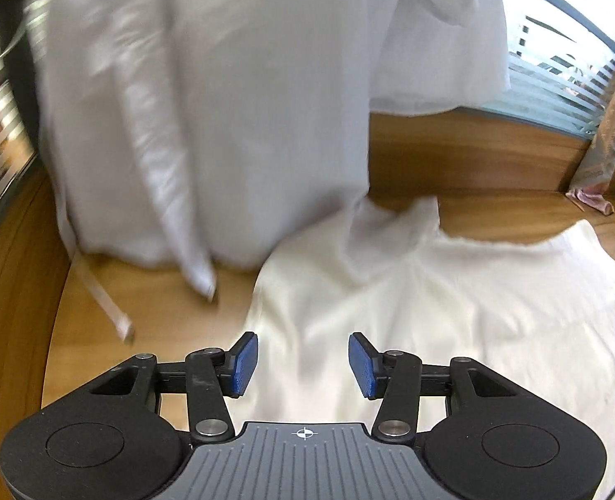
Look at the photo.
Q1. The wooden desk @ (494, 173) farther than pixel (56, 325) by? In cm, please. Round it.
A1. roughly 16 cm

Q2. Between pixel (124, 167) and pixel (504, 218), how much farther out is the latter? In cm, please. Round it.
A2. roughly 12 cm

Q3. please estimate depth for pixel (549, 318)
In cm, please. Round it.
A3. roughly 26 cm

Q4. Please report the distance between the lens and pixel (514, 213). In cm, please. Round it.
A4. roughly 38 cm

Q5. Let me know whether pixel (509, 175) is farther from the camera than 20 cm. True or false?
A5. true

